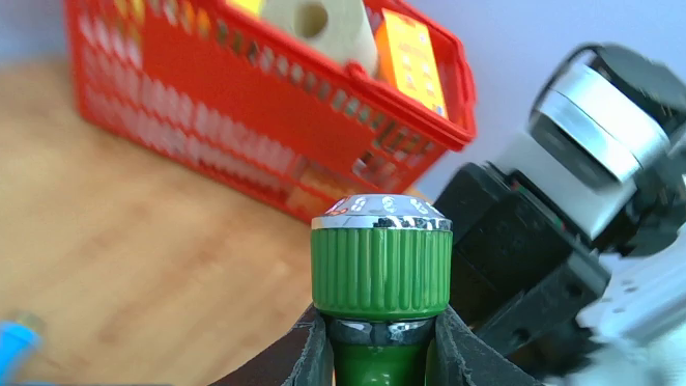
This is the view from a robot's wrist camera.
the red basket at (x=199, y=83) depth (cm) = 47.2
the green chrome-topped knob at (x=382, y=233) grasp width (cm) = 3.6
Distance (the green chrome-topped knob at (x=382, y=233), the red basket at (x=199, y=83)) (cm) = 45.1
